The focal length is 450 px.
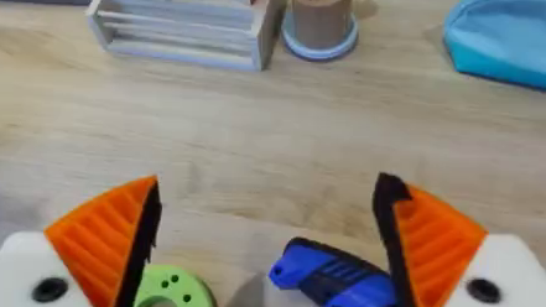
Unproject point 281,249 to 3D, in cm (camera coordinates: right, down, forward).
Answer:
(0.7, 8.2, 38.3)

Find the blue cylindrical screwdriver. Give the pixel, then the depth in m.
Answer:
(343, 287), 0.330 m

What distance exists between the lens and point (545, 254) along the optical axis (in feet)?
1.222

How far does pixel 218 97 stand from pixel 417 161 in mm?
204

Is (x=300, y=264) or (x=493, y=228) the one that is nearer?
(x=300, y=264)

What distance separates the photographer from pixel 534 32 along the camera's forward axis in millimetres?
418

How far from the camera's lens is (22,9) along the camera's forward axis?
0.544m

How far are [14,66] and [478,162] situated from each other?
493mm

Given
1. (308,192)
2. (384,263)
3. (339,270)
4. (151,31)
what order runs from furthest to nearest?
(151,31), (308,192), (384,263), (339,270)

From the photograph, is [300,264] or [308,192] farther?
[308,192]

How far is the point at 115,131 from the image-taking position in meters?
0.451

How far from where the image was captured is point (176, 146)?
43.8 centimetres

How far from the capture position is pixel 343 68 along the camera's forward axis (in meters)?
0.476

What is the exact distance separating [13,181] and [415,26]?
0.441 meters

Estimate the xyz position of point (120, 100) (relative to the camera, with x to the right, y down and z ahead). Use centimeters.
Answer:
(-15.9, -5.5, 46.9)

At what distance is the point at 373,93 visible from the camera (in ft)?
1.502

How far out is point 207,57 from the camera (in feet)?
1.568
